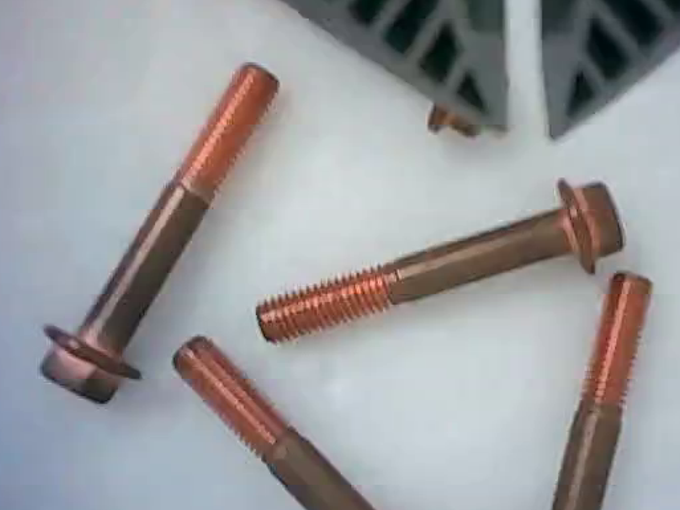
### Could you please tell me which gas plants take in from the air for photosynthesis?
Plants take in carbon dioxide for photosynthesis.

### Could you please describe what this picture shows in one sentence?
Several copper-coloured flanged bolts lie scattered on a pale surface, with dark grey ribbed gripper fingers reaching in from the top.

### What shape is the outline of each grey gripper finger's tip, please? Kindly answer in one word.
Triangular

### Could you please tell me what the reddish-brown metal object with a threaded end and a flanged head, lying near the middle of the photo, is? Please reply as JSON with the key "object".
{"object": "bolt"}

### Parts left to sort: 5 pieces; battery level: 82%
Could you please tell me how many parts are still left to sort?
5 pieces are left.

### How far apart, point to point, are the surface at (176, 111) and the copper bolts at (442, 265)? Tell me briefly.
Close to 14.1 cm.

